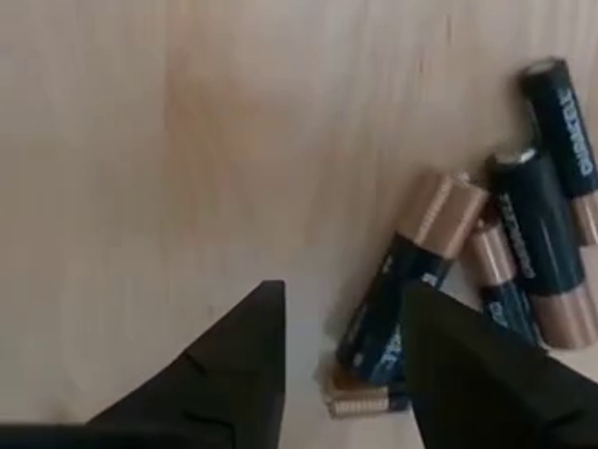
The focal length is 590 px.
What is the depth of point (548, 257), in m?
0.127
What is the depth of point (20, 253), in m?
0.121
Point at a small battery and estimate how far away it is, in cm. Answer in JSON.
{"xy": [526, 184], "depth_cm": 12.3}
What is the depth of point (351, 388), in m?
0.135
